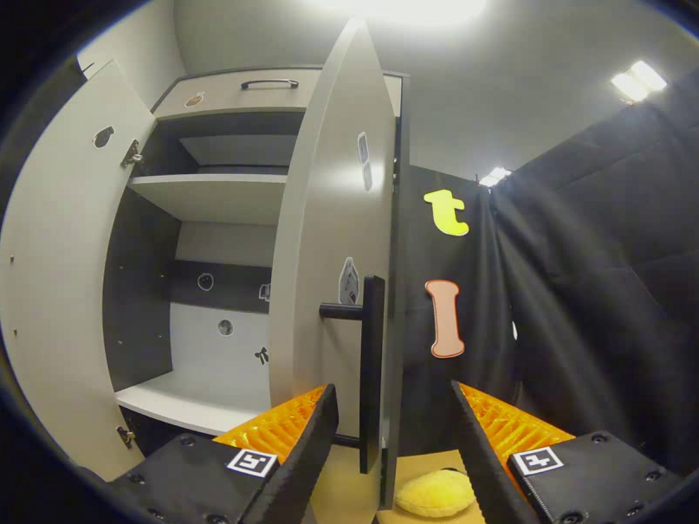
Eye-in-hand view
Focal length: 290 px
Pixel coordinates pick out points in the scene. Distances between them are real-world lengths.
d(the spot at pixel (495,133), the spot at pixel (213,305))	148.9 cm
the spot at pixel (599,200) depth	60.1 cm
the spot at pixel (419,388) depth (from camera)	80.1 cm
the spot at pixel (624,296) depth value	48.7 cm
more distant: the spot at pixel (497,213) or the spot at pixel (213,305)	the spot at pixel (497,213)
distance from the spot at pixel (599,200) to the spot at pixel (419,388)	93.8 cm
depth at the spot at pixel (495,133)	115.7 cm
